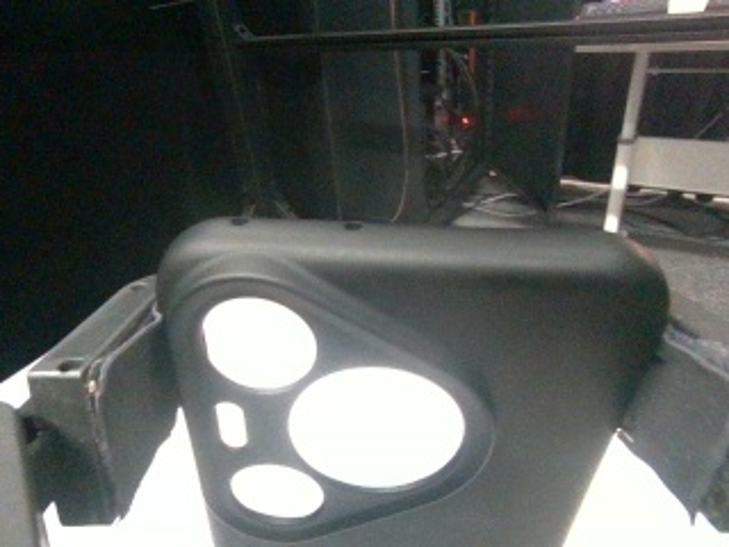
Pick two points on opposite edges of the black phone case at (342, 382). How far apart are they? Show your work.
True size ≈ 7.4 cm
Edges: (181, 382), (636, 382)
Size in pixels = 636 − 181 = 455 px
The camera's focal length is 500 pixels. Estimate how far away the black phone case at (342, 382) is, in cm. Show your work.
Distance from the camera = focal length × true size ÷ size in pixels = 500 × 7.4 ÷ 455 = 8.1 cm
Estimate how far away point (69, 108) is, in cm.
111.4
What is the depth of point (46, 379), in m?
0.066
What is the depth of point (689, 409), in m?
0.071
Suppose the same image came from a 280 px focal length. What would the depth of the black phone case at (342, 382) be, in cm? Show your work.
Distance from the camera = focal length × true size ÷ size in pixels = 280 × 7.4 ÷ 455 = 4.6 cm
